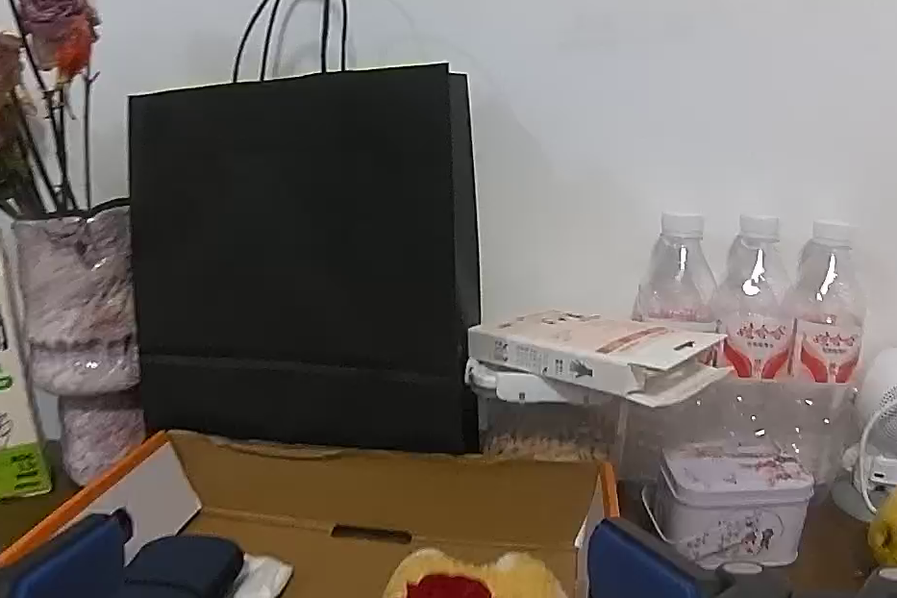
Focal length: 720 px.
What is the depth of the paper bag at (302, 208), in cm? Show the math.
True size ≈ 25.6 cm
Edges: (297, 77), (313, 445)
Size in pixels = √((313 − 297)² + (445 − 77)²) = 368 px
Depth = focal length × true size / size in pixels = 720 × 25.6 / 368 = 50.1 cm
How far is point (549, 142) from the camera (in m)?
0.515
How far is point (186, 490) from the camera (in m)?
0.533
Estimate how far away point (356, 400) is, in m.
0.492
